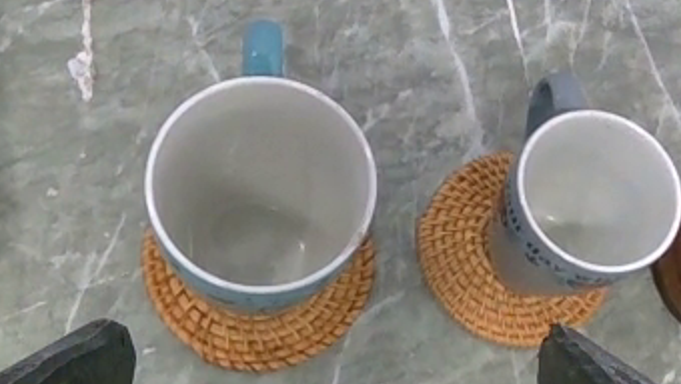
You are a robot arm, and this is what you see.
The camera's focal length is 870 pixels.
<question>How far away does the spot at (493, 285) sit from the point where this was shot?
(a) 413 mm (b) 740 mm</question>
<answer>(a) 413 mm</answer>
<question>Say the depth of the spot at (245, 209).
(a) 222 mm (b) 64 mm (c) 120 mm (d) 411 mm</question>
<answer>(d) 411 mm</answer>
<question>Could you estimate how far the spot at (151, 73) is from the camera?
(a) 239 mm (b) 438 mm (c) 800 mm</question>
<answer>(b) 438 mm</answer>
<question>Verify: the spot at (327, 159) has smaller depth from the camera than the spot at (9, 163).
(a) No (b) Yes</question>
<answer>(b) Yes</answer>
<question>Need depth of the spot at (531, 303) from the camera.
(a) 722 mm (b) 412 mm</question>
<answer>(b) 412 mm</answer>
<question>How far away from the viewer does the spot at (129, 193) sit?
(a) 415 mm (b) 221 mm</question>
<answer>(a) 415 mm</answer>
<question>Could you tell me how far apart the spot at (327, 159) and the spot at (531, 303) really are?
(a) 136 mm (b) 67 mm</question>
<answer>(a) 136 mm</answer>
